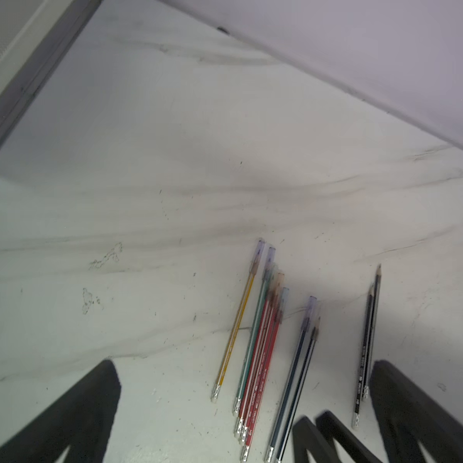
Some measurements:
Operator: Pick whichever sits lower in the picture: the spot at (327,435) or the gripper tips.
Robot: the spot at (327,435)
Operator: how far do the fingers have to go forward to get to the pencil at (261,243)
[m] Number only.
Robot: 0.269
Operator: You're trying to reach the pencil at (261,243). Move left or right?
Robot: right
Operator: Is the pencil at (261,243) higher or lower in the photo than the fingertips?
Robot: higher
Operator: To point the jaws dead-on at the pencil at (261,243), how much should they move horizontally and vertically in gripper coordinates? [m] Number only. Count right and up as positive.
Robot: (0.018, -0.103)
